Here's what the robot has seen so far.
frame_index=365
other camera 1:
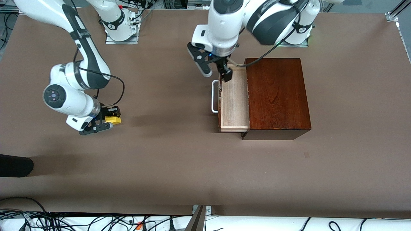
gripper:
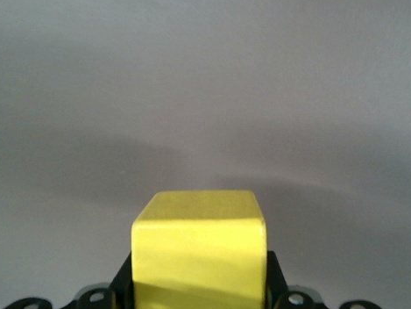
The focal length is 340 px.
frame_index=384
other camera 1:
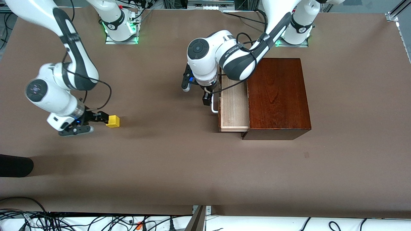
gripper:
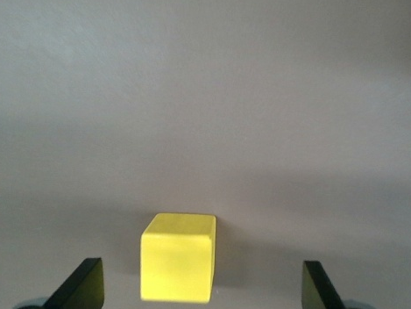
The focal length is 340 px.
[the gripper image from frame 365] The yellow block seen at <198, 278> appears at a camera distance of 4.9 inches.
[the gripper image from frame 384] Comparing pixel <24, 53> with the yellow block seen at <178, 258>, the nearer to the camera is the yellow block seen at <178, 258>.
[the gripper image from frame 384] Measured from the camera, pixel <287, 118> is 10.4 inches away.
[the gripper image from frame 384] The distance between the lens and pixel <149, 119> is 10.8 inches.
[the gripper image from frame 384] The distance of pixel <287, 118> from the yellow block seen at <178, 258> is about 5.2 inches.
